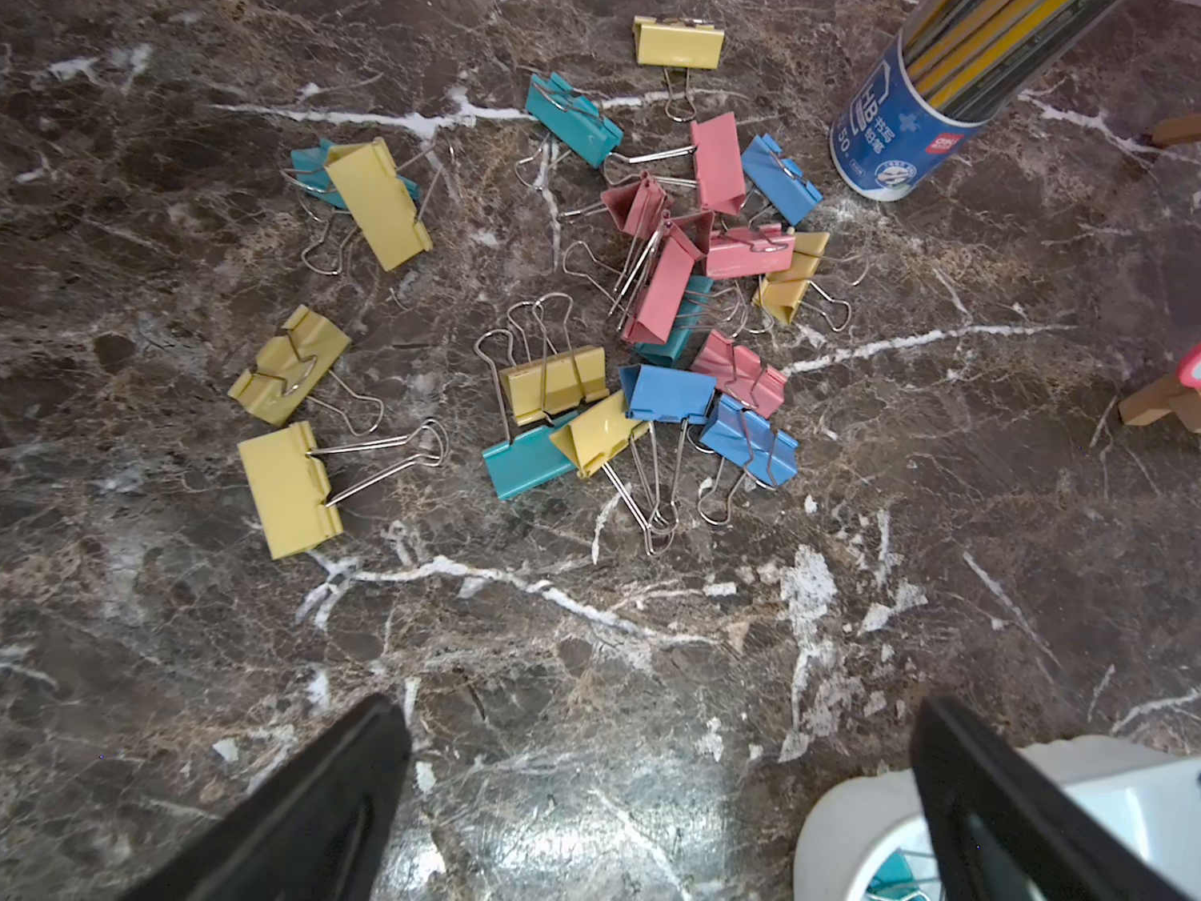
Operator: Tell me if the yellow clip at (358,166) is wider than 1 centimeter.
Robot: Yes.
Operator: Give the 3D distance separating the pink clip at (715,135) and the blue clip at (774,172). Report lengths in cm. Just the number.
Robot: 4
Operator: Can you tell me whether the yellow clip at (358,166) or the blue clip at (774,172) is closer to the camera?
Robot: yellow clip
